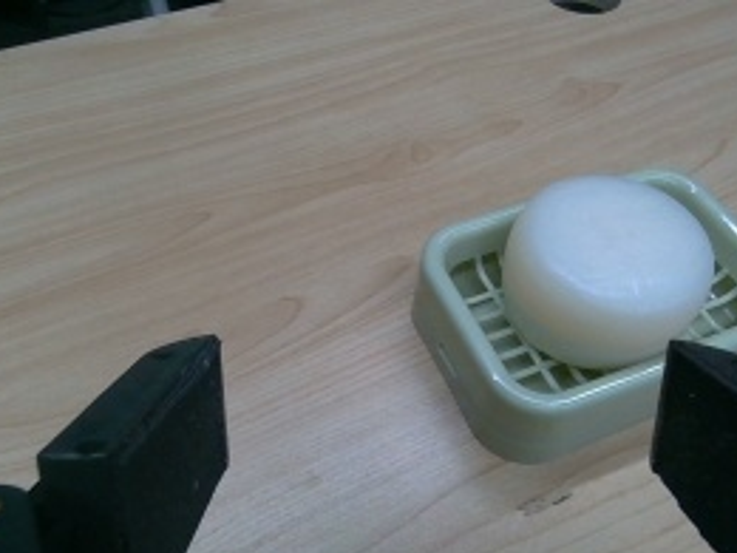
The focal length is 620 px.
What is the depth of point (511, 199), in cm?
28.2
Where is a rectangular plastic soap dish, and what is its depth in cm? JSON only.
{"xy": [539, 404], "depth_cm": 18.6}
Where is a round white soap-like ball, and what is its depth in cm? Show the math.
Pixel: (608, 265)
Opposite edges: (509, 248), (704, 297)
Size in the image = √((704 - 509)² + (297 - 248)²) = 201 px
True size ≈ 6.2 cm
Depth = focal length × true size / size in the image = 620 × 6.2 / 201 = 19.1 cm
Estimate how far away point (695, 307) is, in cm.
19.2
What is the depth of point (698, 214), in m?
0.239
